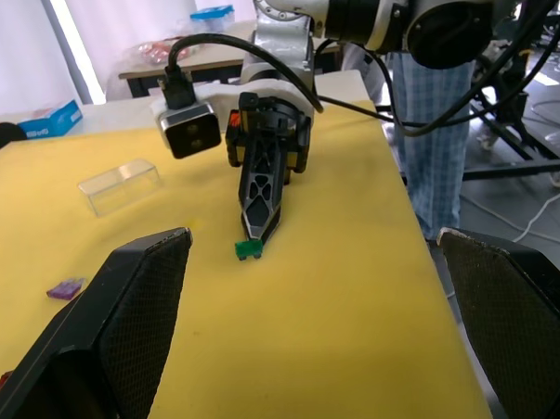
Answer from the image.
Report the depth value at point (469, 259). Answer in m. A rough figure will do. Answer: about 0.09 m
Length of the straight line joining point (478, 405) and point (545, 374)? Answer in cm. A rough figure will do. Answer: about 10 cm
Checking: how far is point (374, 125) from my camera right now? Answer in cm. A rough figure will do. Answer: about 40 cm
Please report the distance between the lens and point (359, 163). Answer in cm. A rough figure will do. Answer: about 33 cm
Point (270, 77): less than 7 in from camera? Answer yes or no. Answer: no
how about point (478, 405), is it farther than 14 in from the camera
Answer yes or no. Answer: no
